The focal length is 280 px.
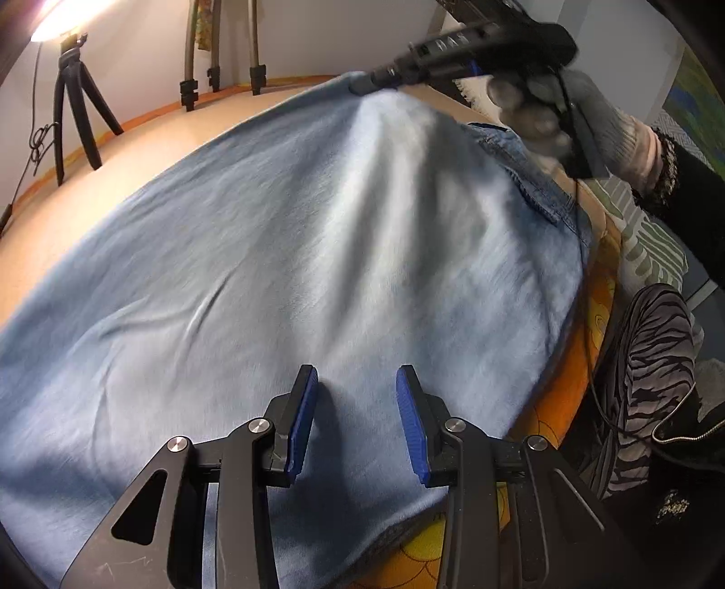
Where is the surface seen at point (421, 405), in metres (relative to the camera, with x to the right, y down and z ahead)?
(0.022, 0.035, 0.090)

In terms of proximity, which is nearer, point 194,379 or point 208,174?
point 194,379

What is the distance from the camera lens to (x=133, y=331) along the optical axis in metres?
0.116

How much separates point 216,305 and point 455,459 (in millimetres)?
121

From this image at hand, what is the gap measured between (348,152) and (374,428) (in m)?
0.178

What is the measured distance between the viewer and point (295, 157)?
0.174m

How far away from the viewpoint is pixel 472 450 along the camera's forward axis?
66mm

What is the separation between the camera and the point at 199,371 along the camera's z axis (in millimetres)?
112

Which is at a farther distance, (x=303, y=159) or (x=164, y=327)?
(x=303, y=159)

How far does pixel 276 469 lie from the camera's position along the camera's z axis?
6.3 centimetres

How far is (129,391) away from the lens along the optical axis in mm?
101

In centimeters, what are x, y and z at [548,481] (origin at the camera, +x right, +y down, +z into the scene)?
(5.0, 4.7, 4.9)

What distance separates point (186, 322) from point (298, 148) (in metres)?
0.139

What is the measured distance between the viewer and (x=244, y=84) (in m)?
0.354

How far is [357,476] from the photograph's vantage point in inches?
4.01

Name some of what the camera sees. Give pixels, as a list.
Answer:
- orange patterned cover (576, 362)
- small black tripod (75, 104)
- tan table (150, 135)

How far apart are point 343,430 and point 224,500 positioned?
68mm
